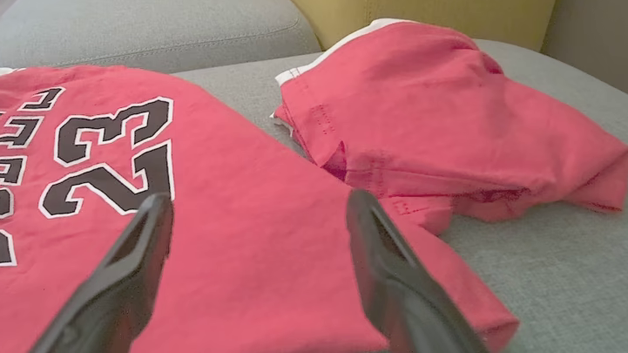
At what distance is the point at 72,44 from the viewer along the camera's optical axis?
1.859ft

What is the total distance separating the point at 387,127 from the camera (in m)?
0.234

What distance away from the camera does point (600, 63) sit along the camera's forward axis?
0.629 m

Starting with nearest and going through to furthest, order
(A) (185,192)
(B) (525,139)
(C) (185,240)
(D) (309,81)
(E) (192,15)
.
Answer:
(C) (185,240) → (A) (185,192) → (B) (525,139) → (D) (309,81) → (E) (192,15)

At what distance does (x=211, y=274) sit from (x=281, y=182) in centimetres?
5.4

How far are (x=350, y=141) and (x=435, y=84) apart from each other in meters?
0.080

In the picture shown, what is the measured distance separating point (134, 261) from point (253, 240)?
0.108m

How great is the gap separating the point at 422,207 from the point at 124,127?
0.183 m

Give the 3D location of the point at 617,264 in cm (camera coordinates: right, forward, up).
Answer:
(13.7, 21.3, -4.0)

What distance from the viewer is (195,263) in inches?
7.27

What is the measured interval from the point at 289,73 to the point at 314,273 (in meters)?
0.176

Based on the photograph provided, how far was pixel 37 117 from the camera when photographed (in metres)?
0.268

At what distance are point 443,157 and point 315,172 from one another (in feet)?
0.202

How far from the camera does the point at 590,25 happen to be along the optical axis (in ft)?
2.059

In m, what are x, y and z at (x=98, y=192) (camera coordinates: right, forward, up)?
(-0.123, 0.231, -0.009)

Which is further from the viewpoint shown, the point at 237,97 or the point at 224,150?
the point at 237,97

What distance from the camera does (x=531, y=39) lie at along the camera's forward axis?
2.195 ft

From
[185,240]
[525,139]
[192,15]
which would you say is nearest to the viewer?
[185,240]

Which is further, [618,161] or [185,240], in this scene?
[618,161]

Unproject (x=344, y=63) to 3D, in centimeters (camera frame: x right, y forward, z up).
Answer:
(1.9, 28.4, 7.4)

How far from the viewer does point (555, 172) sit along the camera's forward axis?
0.720ft

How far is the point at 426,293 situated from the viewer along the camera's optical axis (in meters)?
0.080
